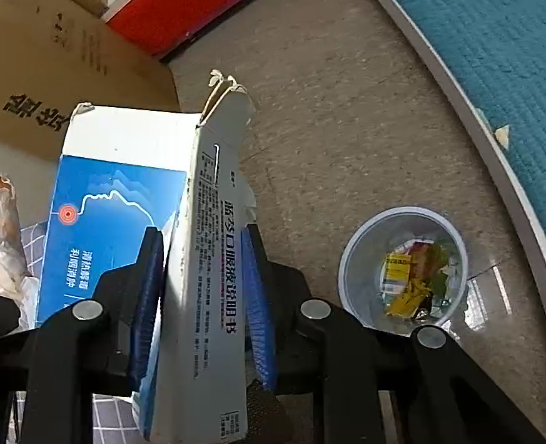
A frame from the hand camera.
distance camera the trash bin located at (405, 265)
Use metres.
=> 0.87 m
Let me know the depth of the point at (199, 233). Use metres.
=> 0.11 m
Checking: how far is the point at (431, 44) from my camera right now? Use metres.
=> 0.57 m
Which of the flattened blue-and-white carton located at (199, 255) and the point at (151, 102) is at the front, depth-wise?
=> the flattened blue-and-white carton located at (199, 255)
